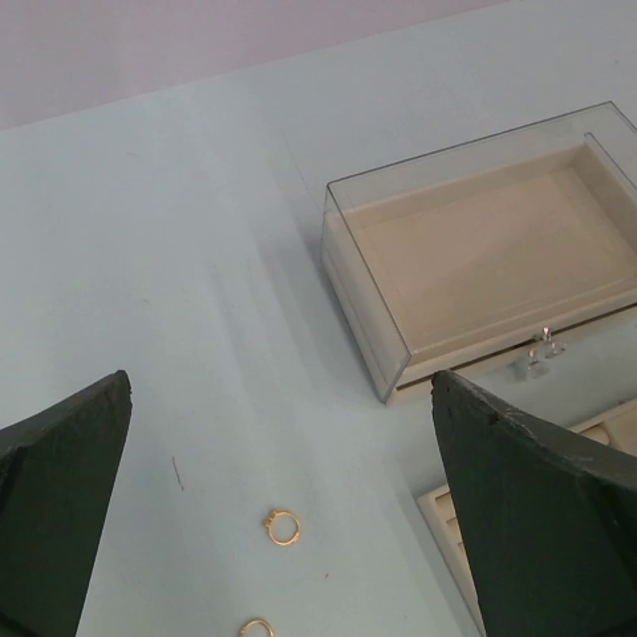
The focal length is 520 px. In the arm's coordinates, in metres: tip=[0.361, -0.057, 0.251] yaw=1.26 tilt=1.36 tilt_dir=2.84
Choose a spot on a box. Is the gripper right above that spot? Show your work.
Box: pixel (555, 224)
Where the gripper would land: (292, 506)
Gap right in the picture ≈ 0.213 m
Gap up in the picture ≈ 0.204 m
Picture right, in the arm's axes = (cos(yaw), sin(yaw)) = (cos(1.26), sin(1.26)) = (0.306, 0.952)
Picture up, in the arm's axes = (-sin(yaw), cos(yaw)) = (-0.952, 0.306)
Move = gap right × picture right + gap up × picture up = 0.213 × (0.306, 0.952) + 0.204 × (-0.952, 0.306) = (-0.129, 0.265) m
Goal = tip + move = (0.361, -0.057) + (-0.129, 0.265) = (0.232, 0.208) m
Length of the move = √((-0.129)² + 0.265²) = 0.295 m
Lined up (within 0.02 m)? 0.295 ≥ 0.02, so no
